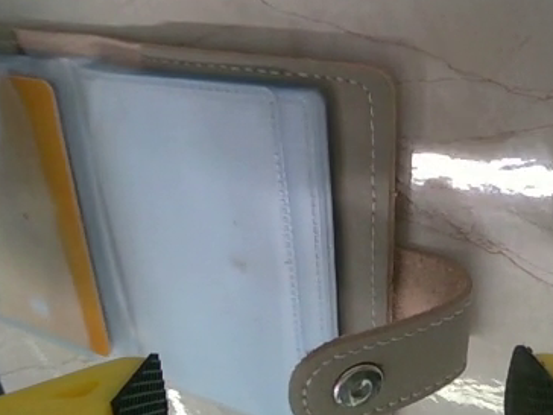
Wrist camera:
the depth at the point at 508,171? Round it. Reply in plain English. Around 11 centimeters.
the depth at the point at 64,161? Round it. Reply in plain English. Around 16 centimeters.
the depth at the point at 114,247? Round it. Reply in plain English. Around 16 centimeters.
the depth at the point at 380,399? Round it. Reply in plain English. Around 11 centimeters.
the depth at the point at 537,339? Round it. Reply in plain English. Around 12 centimeters.
the depth at the point at 125,379? Round it. Reply in plain English. Around 8 centimeters.
Give the depth of the point at 331,297 relative to the camera. Round it. Reply in plain English. Around 14 centimeters.
The point at 508,171 and the point at 331,297: distance? Round it. Reply in plain English. Estimated: 5 centimeters.
